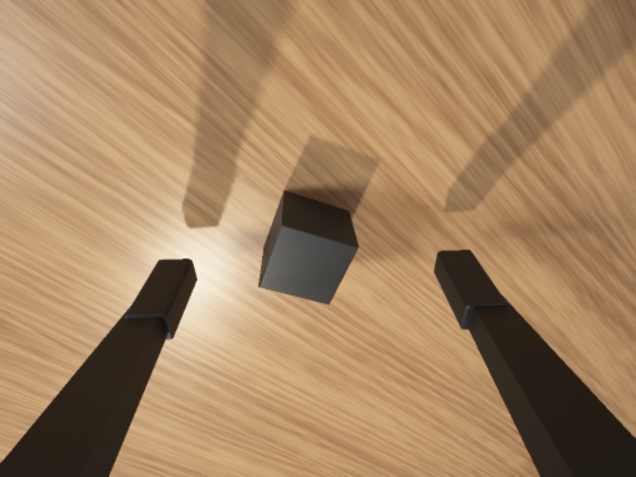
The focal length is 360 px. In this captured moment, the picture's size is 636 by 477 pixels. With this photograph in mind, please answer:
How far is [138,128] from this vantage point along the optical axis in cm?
9.5

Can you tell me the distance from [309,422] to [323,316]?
69 mm

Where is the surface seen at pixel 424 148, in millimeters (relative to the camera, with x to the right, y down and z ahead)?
(30, -26, 102)

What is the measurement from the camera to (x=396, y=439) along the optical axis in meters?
0.18

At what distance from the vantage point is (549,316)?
0.14 meters

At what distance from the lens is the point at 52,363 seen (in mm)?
139

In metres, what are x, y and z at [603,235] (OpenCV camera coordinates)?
(0.096, -0.001, 0.121)

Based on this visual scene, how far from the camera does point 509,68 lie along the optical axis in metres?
0.09

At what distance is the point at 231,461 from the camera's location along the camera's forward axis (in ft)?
0.60

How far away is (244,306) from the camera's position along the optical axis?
129 mm

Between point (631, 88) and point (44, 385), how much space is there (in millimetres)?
225

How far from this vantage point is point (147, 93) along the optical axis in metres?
0.09

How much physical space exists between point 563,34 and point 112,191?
0.415ft

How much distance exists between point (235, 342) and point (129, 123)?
8.5 centimetres

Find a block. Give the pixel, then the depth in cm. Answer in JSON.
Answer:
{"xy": [307, 249], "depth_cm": 9.2}

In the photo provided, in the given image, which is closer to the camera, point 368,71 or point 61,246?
point 368,71
